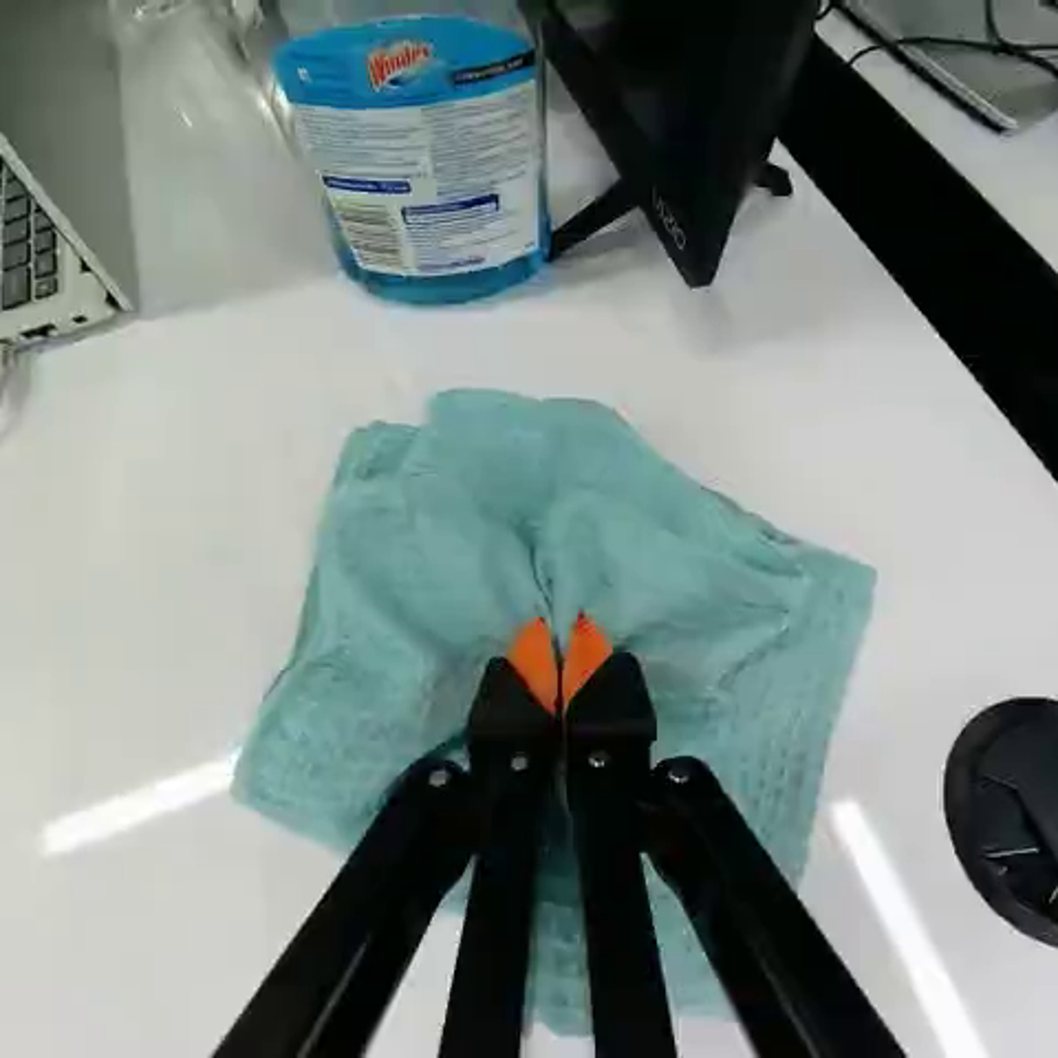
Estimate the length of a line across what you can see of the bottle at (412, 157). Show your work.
True span: about 9.7 cm
Edge pixels: (309, 164), (543, 150)
Span in the image = sqrt((543 - 309)^2 + (164 - 150)^2) = 234 px
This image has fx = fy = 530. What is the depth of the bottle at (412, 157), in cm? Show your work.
Distance = focal length * true span / span in the image = 530 * 9.7 / 234 = 22.0 cm
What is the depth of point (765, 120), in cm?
17.9
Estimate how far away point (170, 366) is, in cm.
26.7
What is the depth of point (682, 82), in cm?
19.1
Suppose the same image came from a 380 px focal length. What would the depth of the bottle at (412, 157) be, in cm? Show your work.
Distance = focal length * true span / span in the image = 380 * 9.7 / 234 = 15.8 cm
